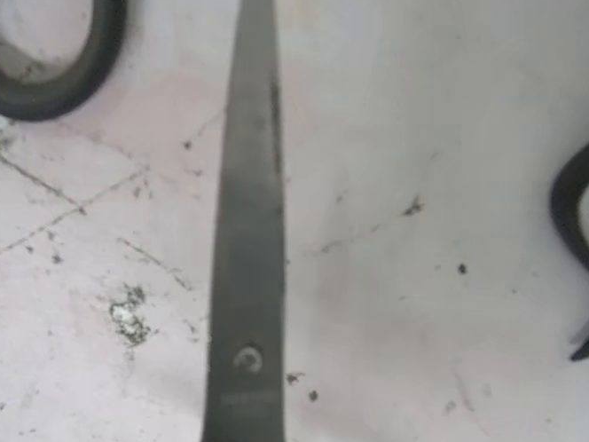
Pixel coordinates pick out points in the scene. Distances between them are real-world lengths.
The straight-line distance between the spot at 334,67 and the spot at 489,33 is 0.028 m.
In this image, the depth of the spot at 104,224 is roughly 0.120 m.
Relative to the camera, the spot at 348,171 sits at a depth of 0.122 m.
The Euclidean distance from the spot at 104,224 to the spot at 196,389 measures 0.040 m.
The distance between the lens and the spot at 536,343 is 0.136 m.
